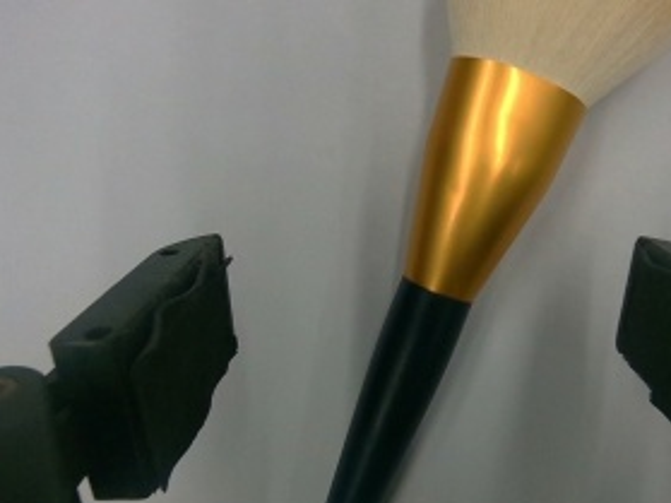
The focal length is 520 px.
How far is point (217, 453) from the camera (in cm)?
14.4
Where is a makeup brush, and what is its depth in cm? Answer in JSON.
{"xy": [547, 54], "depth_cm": 9.6}
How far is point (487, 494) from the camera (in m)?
0.13
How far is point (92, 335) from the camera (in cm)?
6.8
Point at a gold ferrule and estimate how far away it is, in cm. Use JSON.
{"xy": [506, 116], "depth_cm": 10.0}
